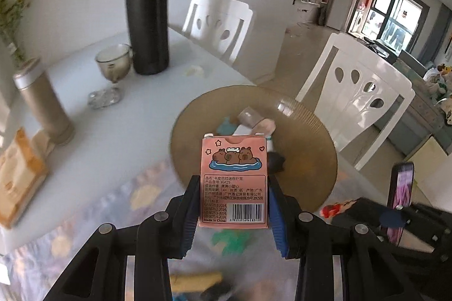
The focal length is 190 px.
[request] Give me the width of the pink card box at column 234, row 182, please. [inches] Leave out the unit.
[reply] 1.5
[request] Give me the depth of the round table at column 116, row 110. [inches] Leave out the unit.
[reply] 15.1
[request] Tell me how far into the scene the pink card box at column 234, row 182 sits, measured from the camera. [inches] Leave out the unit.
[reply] 4.2
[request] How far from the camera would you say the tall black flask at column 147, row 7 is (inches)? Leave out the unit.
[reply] 13.0
